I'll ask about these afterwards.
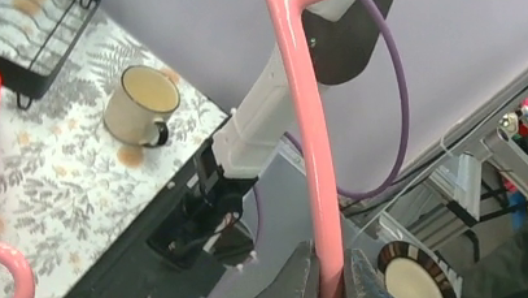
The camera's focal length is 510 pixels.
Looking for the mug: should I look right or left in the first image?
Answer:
left
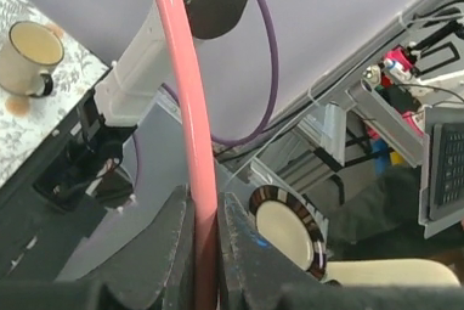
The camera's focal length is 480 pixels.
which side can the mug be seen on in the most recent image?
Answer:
left
